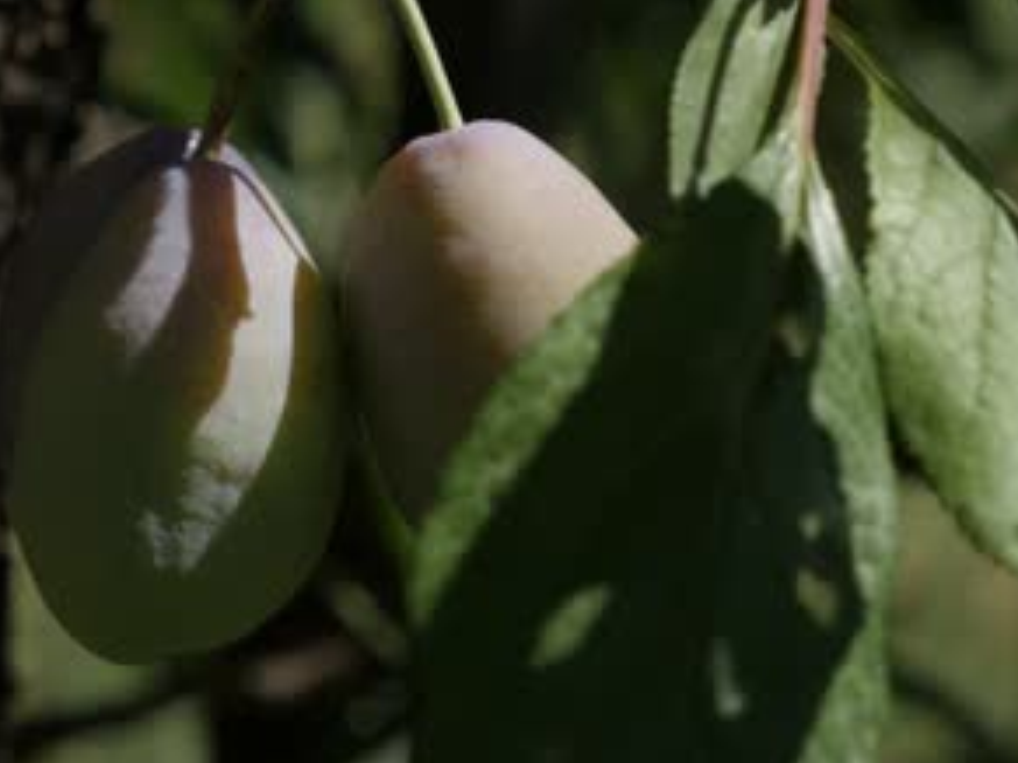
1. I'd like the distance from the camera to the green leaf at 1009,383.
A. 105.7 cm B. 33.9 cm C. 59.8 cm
B
